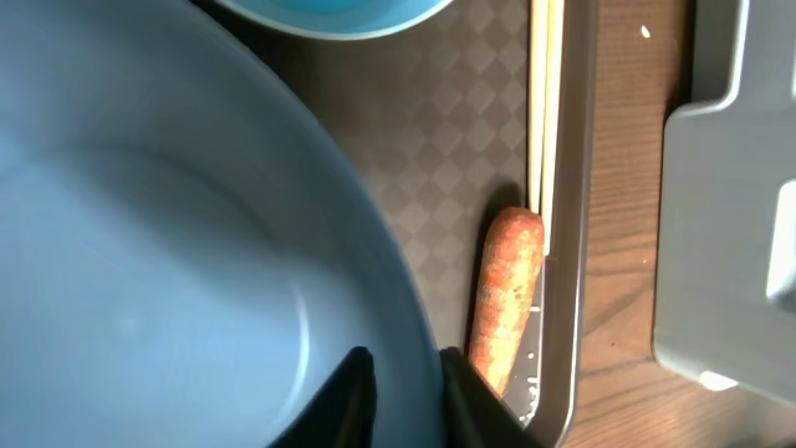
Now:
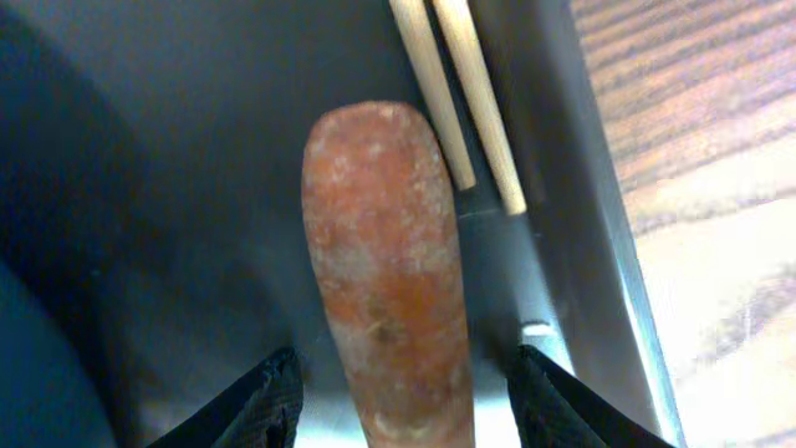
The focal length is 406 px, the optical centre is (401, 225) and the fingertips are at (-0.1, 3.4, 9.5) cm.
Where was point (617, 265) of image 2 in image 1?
[576, 309]
